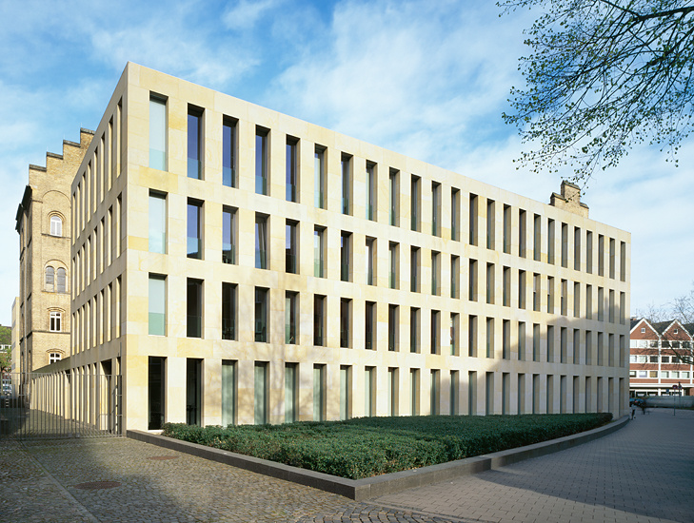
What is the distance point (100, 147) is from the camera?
28891 millimetres

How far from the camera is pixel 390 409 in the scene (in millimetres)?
31406

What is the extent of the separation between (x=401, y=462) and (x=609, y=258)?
140 feet

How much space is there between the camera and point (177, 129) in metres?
24.7

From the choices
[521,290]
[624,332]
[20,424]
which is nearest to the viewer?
[20,424]

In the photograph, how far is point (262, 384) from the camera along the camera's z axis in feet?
86.4

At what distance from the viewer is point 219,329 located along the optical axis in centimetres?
2484

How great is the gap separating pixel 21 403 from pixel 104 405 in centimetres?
491

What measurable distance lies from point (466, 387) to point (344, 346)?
32.2ft

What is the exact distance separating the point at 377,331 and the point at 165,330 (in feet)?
36.8

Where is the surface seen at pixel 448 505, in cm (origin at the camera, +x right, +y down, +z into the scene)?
(170, 407, 1005)

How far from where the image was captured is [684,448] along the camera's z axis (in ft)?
71.8

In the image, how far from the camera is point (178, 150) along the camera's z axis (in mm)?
24641

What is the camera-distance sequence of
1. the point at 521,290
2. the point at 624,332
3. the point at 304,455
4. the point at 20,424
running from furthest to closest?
the point at 624,332 → the point at 521,290 → the point at 20,424 → the point at 304,455

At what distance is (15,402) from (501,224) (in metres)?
28.8

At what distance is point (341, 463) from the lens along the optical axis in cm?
1129

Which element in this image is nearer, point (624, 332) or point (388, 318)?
point (388, 318)

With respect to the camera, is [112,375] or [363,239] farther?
[363,239]

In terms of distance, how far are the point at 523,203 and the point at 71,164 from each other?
40.6 m

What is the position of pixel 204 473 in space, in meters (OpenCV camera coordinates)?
(-2.98, 4.42, 12.58)

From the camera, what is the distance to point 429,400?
109 ft

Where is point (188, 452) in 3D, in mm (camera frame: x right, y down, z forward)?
(-4121, 4978, 15727)

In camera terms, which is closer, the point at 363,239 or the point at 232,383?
the point at 232,383
